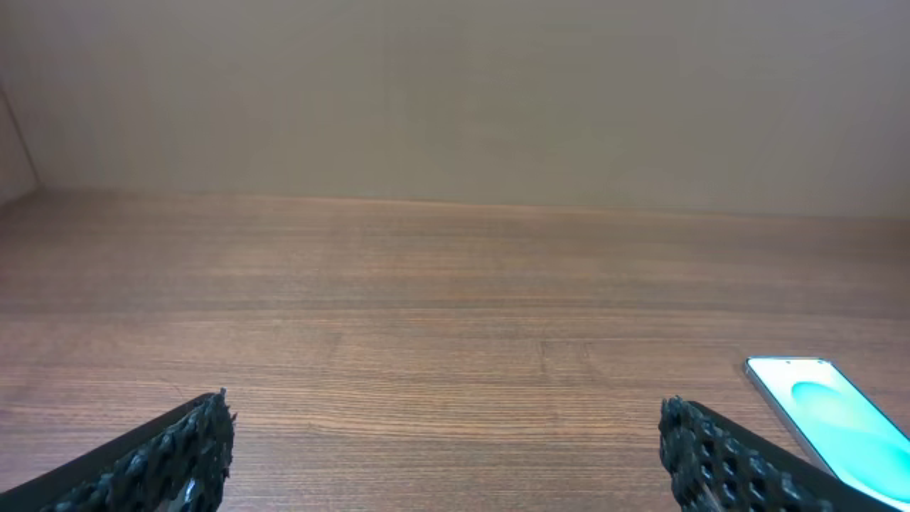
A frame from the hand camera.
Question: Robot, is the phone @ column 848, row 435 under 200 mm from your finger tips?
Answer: no

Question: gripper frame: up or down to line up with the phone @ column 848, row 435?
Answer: down

